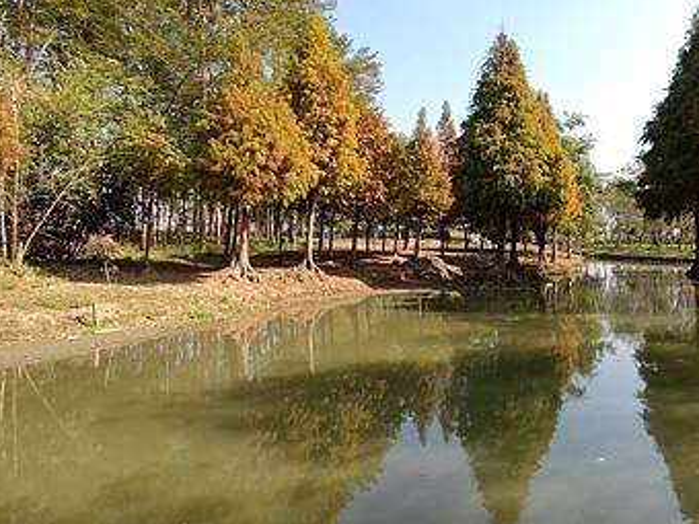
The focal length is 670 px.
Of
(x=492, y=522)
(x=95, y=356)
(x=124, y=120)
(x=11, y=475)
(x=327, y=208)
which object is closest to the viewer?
(x=492, y=522)

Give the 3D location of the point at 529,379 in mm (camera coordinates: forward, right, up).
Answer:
(11000, 3050, -1976)

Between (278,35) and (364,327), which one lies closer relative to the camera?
(364,327)

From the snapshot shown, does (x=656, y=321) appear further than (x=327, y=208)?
No

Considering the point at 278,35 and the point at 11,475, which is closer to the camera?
the point at 11,475

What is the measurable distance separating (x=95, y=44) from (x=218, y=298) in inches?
498

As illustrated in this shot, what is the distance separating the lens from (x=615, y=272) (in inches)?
1573

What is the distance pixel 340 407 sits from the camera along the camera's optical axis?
384 inches

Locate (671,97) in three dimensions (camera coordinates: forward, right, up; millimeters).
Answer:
(27611, 14156, 7260)

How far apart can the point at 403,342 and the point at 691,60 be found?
19.7 meters

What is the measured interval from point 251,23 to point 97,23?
19.8ft

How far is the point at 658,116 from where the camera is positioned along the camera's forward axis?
29.2 metres

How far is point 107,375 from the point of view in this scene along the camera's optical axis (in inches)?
487

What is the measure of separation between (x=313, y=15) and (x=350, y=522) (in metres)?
27.6

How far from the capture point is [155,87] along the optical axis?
92.3 ft

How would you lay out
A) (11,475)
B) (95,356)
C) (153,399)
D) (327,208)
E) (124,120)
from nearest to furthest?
1. (11,475)
2. (153,399)
3. (95,356)
4. (124,120)
5. (327,208)

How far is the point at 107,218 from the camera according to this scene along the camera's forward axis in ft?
95.4

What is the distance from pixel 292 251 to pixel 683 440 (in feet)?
99.3

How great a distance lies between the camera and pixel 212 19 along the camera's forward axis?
4.29 m

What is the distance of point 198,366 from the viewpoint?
516 inches

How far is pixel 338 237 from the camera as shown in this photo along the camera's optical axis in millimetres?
56853

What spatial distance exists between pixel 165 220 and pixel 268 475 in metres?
39.5

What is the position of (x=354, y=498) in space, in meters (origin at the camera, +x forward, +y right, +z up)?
(6.39, 0.07, -2.22)
